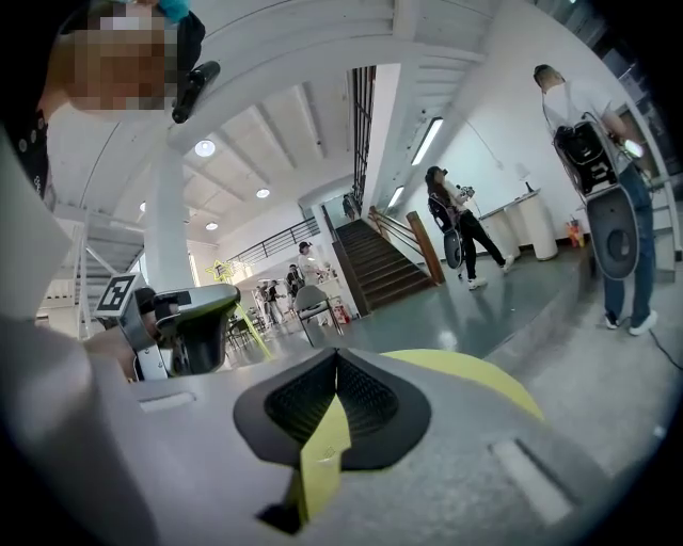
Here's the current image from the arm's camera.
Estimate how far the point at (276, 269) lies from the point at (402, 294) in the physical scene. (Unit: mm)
5744 mm
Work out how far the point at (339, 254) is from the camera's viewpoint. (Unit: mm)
2574 mm
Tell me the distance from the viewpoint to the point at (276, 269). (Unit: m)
6.879 m
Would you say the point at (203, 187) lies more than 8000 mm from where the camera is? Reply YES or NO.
NO
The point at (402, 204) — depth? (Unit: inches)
194.0 in
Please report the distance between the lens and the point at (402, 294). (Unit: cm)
261.0 cm
